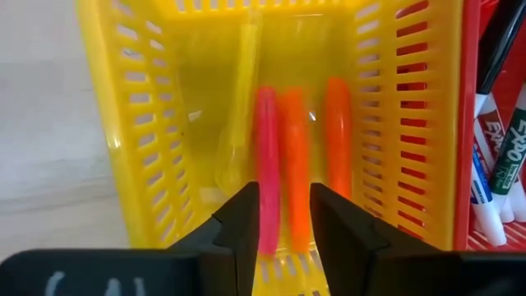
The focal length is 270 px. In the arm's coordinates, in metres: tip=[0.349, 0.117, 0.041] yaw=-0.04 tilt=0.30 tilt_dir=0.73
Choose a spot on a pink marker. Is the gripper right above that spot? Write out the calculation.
Pink marker: at (265, 164)
Where the gripper would land: (277, 184)
Gap right in the image ≈ -0.005 m
Gap up in the image ≈ 0.010 m
Image right, in the arm's axes = (cos(yaw), sin(yaw)) = (cos(-0.04), sin(-0.04)) = (0.999, -0.040)
Image up, in the arm's axes = (-sin(yaw), cos(yaw)) = (0.040, 0.999)
Move = gap right * image right + gap up * image up = -0.005 * (0.999, -0.040) + 0.010 * (0.040, 0.999) = (-0.005, 0.010) m
Target = tip + move = (0.349, 0.117) + (-0.005, 0.010) = (0.344, 0.127) m
Length of the move = sqrt((-0.005)^2 + 0.010^2) = 0.011 m
Lined up (within 0.02 m)? 0.011 < 0.02, so yes
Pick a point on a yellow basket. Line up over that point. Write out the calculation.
Yellow basket: at (123, 141)
Where the gripper would land: (277, 184)
Gap right in the image ≈ -0.056 m
Gap up in the image ≈ 0.027 m
Image right, in the arm's axes = (cos(yaw), sin(yaw)) = (cos(-0.04), sin(-0.04)) = (0.999, -0.040)
Image up, in the arm's axes = (-sin(yaw), cos(yaw)) = (0.040, 0.999)
Move = gap right * image right + gap up * image up = -0.056 * (0.999, -0.040) + 0.027 * (0.040, 0.999) = (-0.055, 0.029) m
Target = tip + move = (0.349, 0.117) + (-0.055, 0.029) = (0.294, 0.146) m
Length of the move = sqrt((-0.055)^2 + 0.029^2) = 0.062 m
Lined up to begin with (within 0.02 m)? 0.062 >= 0.02, so no
